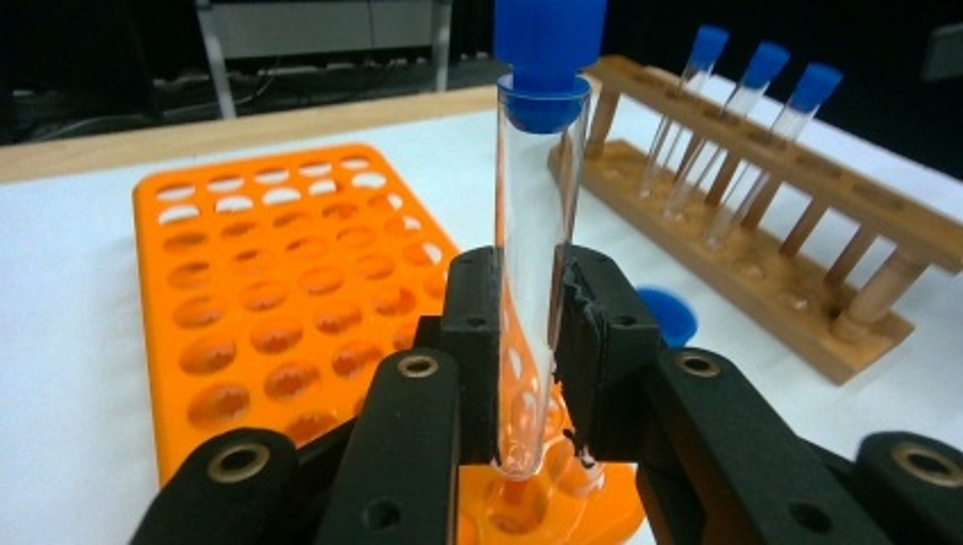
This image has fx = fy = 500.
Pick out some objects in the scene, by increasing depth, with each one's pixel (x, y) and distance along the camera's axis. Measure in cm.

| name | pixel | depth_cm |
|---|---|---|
| blue cap | [546, 44] | 6.7 |
| blue cap | [675, 319] | 10.6 |
| orange plastic rack | [273, 289] | 19.6 |
| blue cap | [816, 82] | 23.6 |
| blue cap | [768, 60] | 25.6 |
| wooden test tube rack | [839, 330] | 25.6 |
| blue cap | [709, 39] | 27.0 |

